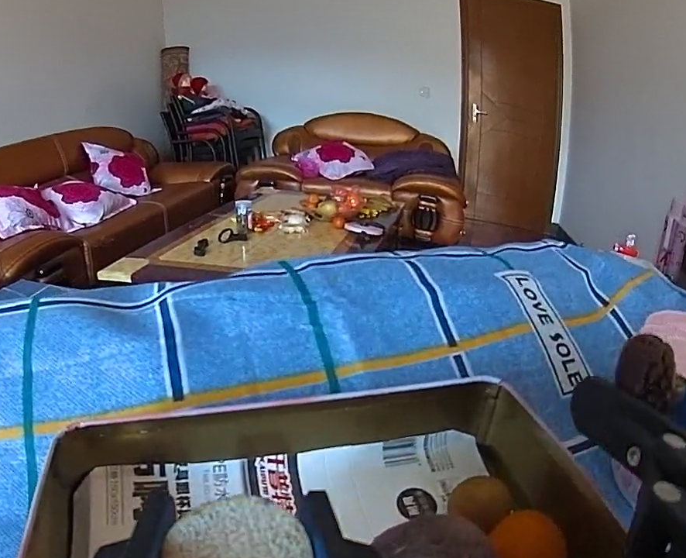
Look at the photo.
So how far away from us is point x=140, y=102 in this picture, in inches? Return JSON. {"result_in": 144}
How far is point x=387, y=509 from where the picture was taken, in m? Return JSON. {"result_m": 0.19}
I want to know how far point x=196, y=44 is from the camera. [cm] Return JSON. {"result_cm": 391}
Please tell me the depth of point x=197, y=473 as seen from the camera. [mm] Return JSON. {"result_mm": 186}
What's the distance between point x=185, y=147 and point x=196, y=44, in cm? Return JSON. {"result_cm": 116}
